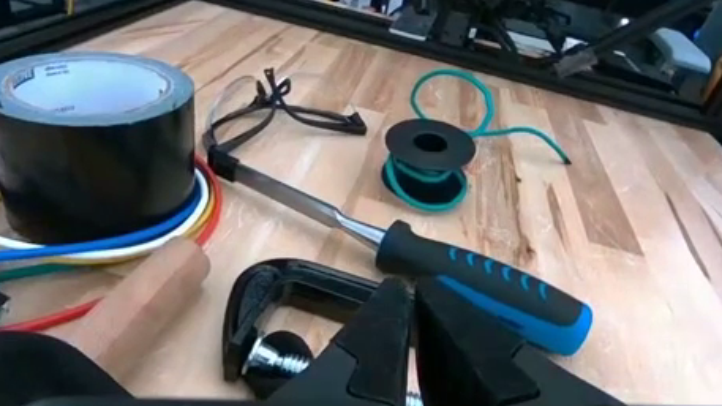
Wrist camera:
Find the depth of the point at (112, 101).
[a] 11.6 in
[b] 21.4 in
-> [a]
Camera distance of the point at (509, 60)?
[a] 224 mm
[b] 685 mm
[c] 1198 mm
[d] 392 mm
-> [b]
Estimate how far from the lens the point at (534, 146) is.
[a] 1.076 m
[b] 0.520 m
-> [b]
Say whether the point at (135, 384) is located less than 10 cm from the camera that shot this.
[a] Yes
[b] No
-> [b]
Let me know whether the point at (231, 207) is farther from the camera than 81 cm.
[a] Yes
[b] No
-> [b]
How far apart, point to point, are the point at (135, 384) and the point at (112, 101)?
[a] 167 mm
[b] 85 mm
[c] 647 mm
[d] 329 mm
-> [a]
